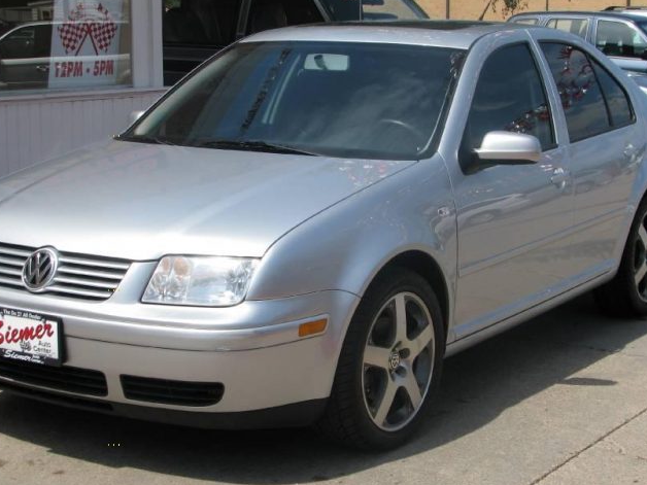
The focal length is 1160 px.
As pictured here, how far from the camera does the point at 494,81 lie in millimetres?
5484

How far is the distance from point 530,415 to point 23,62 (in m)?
5.51

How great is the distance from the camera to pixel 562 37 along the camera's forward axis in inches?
247

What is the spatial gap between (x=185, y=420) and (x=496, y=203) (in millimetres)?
1782

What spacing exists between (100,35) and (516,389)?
5.58m

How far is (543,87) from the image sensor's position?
5842 millimetres

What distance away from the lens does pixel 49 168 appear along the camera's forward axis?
5103mm

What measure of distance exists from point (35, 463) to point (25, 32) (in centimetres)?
537

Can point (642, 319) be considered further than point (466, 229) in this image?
Yes

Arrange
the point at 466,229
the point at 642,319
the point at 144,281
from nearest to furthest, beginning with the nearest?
the point at 144,281 → the point at 466,229 → the point at 642,319

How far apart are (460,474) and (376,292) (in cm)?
76

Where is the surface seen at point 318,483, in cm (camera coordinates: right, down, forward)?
(-2, 89, 428)

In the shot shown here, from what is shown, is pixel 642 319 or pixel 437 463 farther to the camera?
pixel 642 319

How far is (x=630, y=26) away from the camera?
1613cm

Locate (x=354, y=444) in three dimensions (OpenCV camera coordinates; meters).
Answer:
(0.12, 0.77, 4.46)

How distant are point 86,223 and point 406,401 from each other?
1.45 metres

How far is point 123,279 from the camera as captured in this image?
4089mm

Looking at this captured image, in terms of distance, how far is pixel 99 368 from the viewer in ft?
13.5

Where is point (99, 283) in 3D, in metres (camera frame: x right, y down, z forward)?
(-0.79, 0.15, 4.13)

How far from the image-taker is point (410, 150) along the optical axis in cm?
497

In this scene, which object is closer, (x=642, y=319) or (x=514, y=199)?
(x=514, y=199)

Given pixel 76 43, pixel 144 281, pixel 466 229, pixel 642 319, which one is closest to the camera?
pixel 144 281

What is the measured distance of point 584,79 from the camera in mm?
6324
